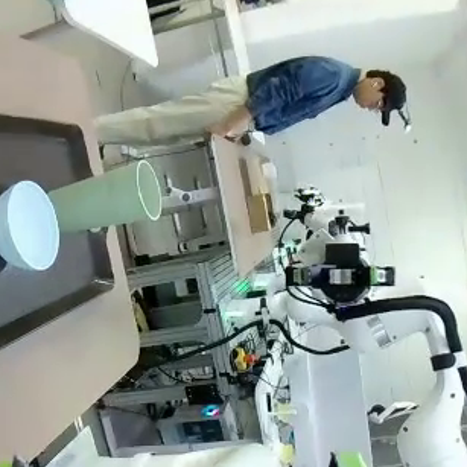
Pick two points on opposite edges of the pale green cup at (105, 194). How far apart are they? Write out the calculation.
Actual size ~ 7.1 cm
Edge pixels: (99, 176), (115, 223)
Size in the image = sqrt((115 - 99)**2 + (223 - 176)**2) = 50 px
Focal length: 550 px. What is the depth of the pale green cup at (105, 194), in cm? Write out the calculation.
Distance from the camera = focal length * actual size / size in the image = 550 * 7.1 / 50 = 78.1 cm
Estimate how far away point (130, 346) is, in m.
1.036
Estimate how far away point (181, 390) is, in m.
2.529
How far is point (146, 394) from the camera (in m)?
2.548
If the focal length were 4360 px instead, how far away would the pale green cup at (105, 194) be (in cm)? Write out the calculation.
Distance from the camera = focal length * actual size / size in the image = 4360 * 7.1 / 50 = 619.1 cm
